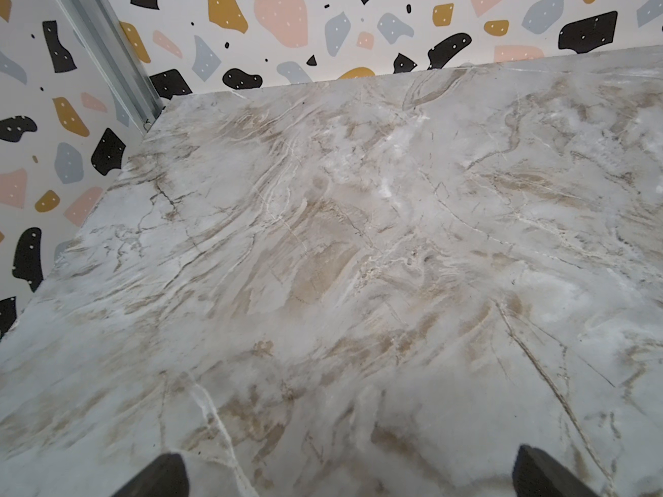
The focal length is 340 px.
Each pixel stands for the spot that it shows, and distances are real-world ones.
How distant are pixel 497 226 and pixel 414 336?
0.099 m

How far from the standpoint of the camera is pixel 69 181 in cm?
38.9

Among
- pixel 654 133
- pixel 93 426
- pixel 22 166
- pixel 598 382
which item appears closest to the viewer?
pixel 598 382

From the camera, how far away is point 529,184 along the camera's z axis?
0.248m

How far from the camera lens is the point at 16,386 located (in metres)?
0.215

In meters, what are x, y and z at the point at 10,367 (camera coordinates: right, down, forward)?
(-0.204, 0.072, 0.225)

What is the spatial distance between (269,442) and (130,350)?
0.365 ft

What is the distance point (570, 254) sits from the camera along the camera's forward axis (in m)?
0.204

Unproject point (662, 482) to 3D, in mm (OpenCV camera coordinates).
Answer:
(136, 90, 126)

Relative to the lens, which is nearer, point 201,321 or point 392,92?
point 201,321

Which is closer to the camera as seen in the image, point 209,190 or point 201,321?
point 201,321

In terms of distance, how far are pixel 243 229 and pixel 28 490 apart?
18.2 cm

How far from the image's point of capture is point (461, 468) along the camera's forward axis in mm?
143

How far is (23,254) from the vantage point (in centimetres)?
33.2

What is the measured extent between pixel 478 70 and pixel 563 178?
175 mm

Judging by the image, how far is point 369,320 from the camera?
19.9 cm

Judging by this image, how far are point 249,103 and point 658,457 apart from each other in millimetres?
433

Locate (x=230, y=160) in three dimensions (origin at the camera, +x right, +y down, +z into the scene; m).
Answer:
(-0.095, -0.076, 0.337)

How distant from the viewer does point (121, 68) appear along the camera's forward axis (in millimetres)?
430

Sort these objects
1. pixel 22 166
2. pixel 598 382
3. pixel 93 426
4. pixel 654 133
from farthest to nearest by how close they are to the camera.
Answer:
1. pixel 22 166
2. pixel 654 133
3. pixel 93 426
4. pixel 598 382

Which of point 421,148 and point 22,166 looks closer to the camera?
point 421,148

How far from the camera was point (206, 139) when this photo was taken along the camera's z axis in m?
0.373

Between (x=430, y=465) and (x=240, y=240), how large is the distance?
190mm
